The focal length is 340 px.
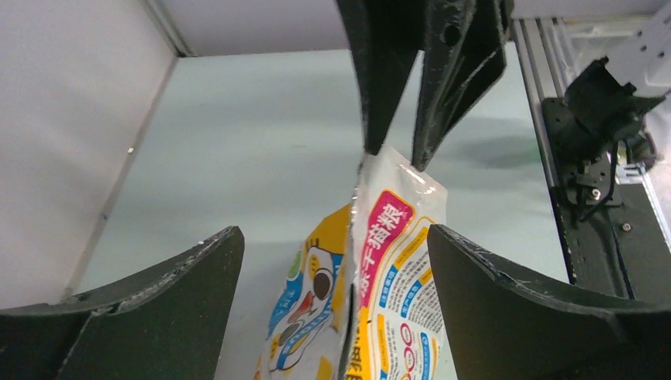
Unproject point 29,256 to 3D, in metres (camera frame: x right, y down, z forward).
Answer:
(-0.437, 0.095, 0.478)

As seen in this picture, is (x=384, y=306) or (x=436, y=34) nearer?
(x=436, y=34)

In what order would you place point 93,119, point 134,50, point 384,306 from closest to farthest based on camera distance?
point 384,306 < point 93,119 < point 134,50

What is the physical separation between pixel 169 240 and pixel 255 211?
0.15 m

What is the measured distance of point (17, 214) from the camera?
463 millimetres

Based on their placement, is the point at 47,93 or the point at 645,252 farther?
the point at 47,93

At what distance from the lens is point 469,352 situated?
4.11 inches

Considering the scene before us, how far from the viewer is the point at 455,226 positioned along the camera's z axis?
49.1 cm

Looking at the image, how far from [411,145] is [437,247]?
1.479 ft

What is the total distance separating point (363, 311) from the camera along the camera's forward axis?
0.808ft

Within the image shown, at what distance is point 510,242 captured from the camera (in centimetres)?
46.9

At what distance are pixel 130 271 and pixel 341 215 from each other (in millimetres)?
417

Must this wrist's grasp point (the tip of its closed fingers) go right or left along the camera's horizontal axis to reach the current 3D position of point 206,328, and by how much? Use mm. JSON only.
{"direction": "left", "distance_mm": 40}

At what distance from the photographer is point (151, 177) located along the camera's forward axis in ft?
2.01

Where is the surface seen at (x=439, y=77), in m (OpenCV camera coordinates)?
(0.050, -0.056, 0.169)

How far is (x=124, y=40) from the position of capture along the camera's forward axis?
63.9 centimetres

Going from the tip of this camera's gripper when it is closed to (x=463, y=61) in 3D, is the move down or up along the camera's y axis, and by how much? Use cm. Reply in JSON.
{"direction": "up", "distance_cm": 9.0}

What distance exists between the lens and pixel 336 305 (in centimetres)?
25.4

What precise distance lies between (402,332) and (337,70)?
538 millimetres

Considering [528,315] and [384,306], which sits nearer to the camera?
[528,315]

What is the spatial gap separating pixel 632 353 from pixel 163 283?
0.09m

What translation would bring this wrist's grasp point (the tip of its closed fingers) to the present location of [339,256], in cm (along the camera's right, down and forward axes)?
(0.2, 3.6, 13.2)

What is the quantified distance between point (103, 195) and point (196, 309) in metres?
0.62

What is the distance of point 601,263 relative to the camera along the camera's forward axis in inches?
17.24

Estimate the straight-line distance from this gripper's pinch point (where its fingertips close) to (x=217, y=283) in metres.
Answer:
0.05

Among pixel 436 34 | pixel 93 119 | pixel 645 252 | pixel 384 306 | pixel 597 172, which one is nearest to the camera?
pixel 436 34

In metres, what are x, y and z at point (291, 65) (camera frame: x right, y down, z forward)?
(-0.096, -0.258, 0.702)
